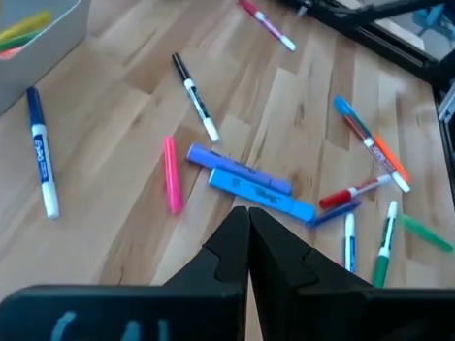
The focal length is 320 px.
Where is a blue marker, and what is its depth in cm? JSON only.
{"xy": [37, 119], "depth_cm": 28.7}
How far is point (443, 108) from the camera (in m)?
0.580
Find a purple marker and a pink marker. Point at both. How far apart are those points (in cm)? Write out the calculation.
Purple marker: at (200, 155), depth ≈ 32.8 cm
Pink marker: at (173, 182), depth ≈ 30.5 cm
Gap across the image ≈ 3.7 cm
Depth gap = 32.8 − 30.5 = 2.3 cm
Total distance = √(gap across the image² + depth gap²) = √(3.7² + 2.3²) = 4.4 cm
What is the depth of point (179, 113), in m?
0.363
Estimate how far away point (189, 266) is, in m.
0.065
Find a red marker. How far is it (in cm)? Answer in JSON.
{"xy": [341, 197], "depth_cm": 37.3}
